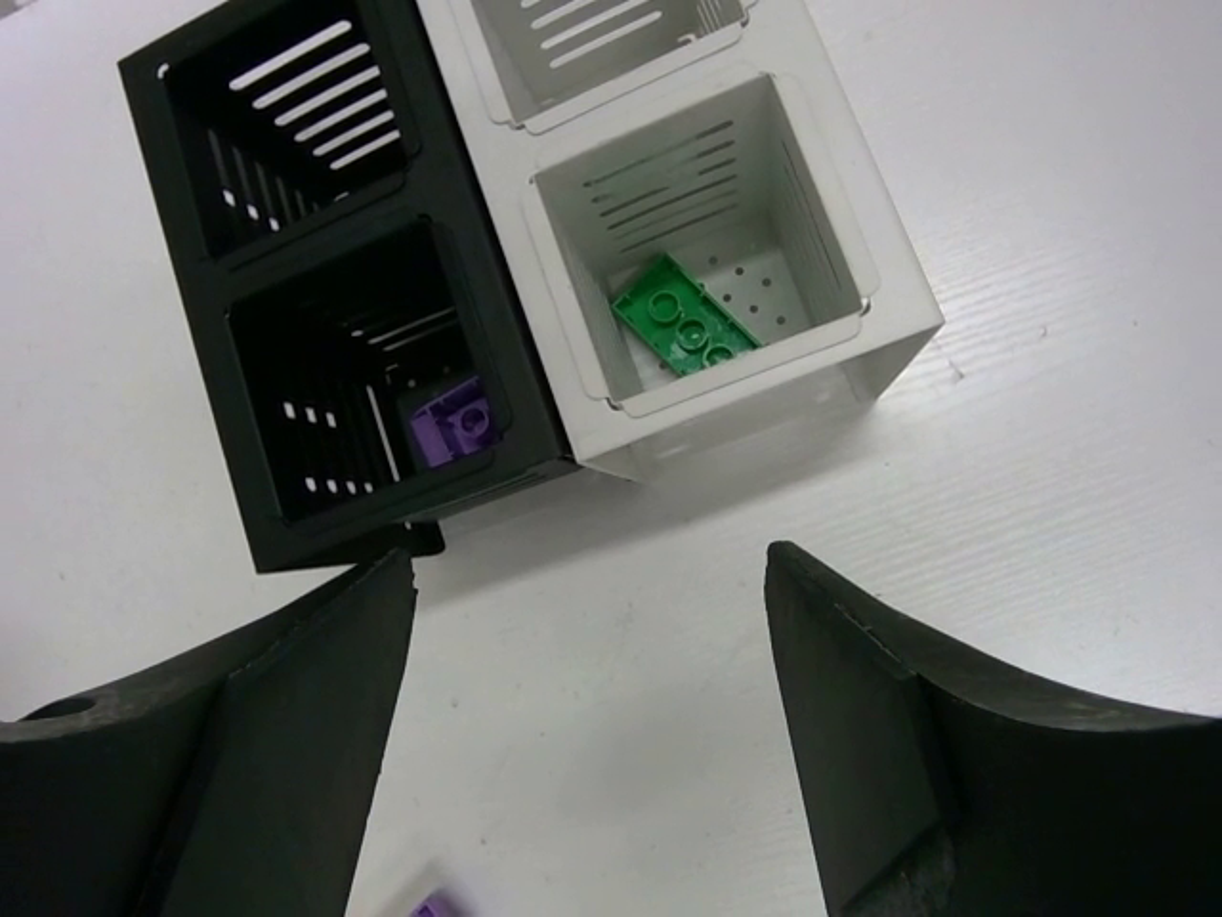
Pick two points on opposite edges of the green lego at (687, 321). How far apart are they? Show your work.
Real span ≈ 3.2 cm
Edge pixels: (657, 354), (711, 298)
Span in pixels = √((711 − 657)² + (354 − 298)²) = 78 px
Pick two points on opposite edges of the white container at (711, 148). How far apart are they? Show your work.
Real span ≈ 10.5 cm
Edge pixels: (505, 248), (857, 126)
Span in pixels = √((857 − 505)² + (248 − 126)²) = 373 px
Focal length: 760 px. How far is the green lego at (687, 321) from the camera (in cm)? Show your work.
Distance from the camera = focal length × real span ÷ span in pixels = 760 × 3.2 ÷ 78 = 31.2 cm
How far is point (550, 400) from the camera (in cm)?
22.3
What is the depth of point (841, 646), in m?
0.099
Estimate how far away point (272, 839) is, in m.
0.087
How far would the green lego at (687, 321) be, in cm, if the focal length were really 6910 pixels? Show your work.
Distance from the camera = focal length × real span ÷ span in pixels = 6910 × 3.2 ÷ 78 = 283.5 cm
